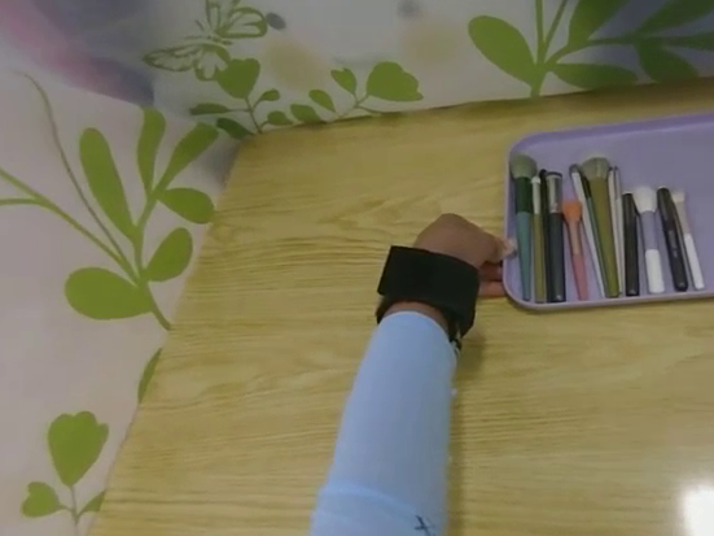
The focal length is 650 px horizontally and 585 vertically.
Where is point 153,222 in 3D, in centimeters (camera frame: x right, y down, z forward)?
(-17.0, -4.3, 62.9)

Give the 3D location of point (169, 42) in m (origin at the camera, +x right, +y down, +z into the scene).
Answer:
(-0.155, -0.216, 0.629)

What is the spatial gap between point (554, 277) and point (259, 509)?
0.293m

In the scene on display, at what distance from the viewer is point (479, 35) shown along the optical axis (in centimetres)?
57.6

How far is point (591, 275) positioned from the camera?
0.499 meters

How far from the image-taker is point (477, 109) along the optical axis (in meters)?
0.685

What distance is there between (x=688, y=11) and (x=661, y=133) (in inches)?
4.50

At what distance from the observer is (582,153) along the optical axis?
57.4 cm

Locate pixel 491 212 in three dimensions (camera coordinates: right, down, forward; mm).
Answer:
(122, -56, 585)

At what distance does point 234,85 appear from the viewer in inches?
27.85

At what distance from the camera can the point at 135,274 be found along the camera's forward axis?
595 millimetres

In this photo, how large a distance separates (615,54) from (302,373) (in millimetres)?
413

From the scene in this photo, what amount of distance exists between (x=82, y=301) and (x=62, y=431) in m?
0.103

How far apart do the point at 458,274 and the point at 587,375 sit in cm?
13.2

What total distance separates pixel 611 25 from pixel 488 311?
29.0cm

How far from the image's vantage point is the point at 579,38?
54.7cm

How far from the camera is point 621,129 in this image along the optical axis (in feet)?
1.894

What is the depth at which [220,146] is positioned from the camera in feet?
2.397
